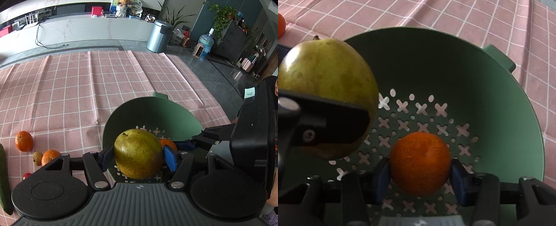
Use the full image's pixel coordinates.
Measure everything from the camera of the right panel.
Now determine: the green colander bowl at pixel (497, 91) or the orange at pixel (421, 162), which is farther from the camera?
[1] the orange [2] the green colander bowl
[2] the green colander bowl
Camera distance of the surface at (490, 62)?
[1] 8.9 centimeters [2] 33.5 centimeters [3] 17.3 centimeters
[3] 17.3 centimeters
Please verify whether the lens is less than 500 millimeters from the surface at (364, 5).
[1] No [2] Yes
[2] Yes
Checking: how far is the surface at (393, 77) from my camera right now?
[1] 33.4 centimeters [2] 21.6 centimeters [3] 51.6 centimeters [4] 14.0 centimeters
[2] 21.6 centimeters
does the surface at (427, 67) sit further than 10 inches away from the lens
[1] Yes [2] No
[2] No
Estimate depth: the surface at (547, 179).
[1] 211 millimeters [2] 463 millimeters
[1] 211 millimeters
